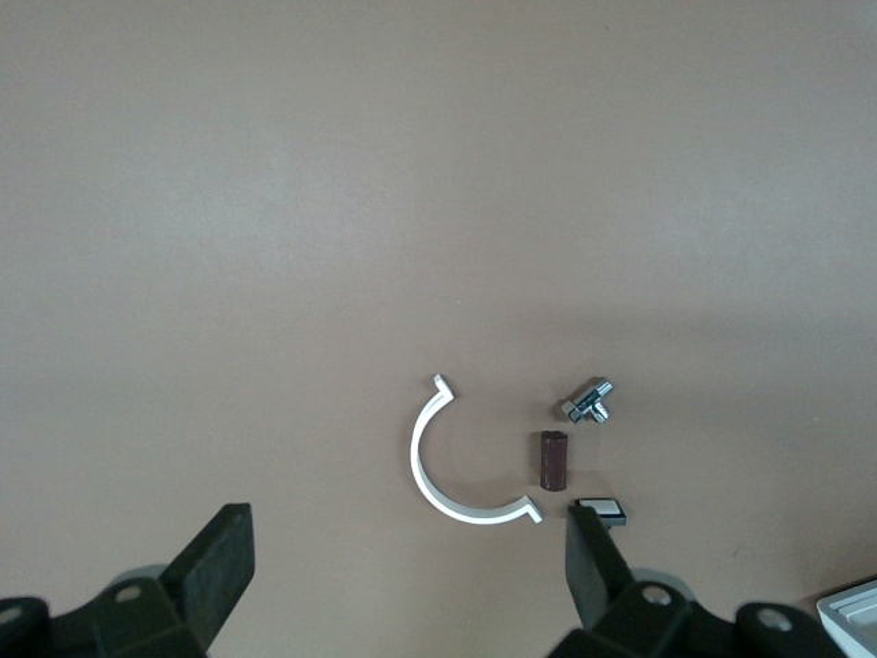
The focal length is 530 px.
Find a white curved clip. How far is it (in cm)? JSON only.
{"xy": [470, 514], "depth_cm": 60.2}
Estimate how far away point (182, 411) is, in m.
0.598
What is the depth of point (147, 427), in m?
0.600
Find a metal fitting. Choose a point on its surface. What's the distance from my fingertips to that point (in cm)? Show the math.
Where the fingertips would meet: at (409, 535), depth: about 16.4 cm
Metal fitting: at (585, 405), depth: about 57.8 cm
Ahead = object depth - fingertip depth = 57.8 - 16.4 = 41.4 cm
Right of the fingertips: about 16.6 cm
Down from the fingertips: about 1.4 cm
Total distance = sqrt(ahead^2 + right^2 + down^2) = sqrt(41.4^2 + 16.6^2 + 1.4^2) = 44.6 cm
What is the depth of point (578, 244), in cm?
57.2
